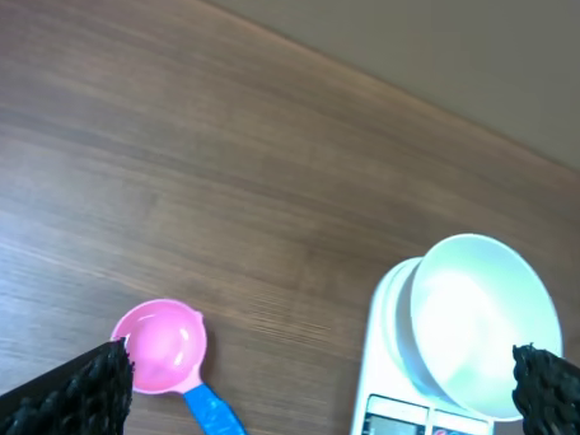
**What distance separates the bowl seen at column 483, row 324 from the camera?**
41.9cm

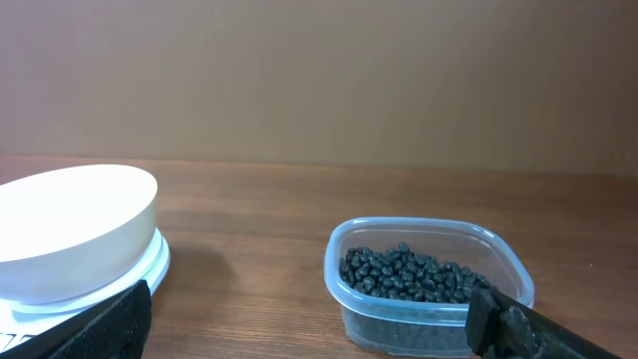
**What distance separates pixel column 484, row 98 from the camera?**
55.8cm

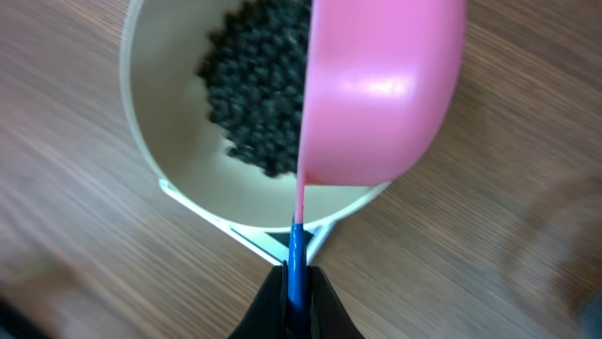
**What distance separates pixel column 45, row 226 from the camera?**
34.3cm

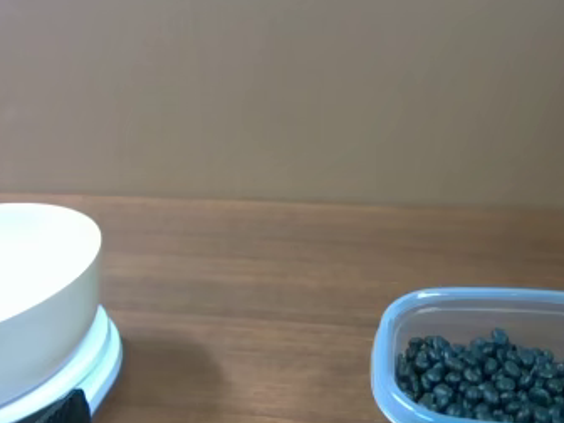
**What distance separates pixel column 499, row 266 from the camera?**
48.5cm

